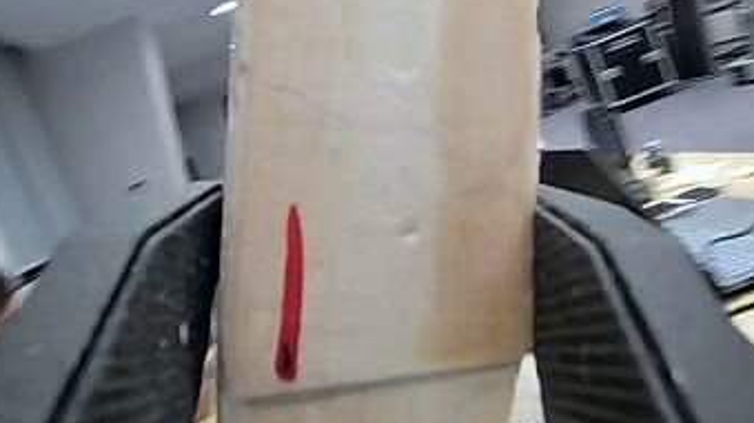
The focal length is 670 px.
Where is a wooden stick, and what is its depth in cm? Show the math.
Pixel: (380, 187)
Opposite edges: (234, 124), (536, 136)
Apparent size = sqrt((536 - 234)**2 + (136 - 124)**2) = 302 px
Physical size ~ 3.8 cm
Depth = focal length * physical size / apparent size = 670 * 3.8 / 302 = 8.4 cm
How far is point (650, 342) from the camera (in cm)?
6.1
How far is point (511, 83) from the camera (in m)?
0.09
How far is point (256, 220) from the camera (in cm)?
7.9
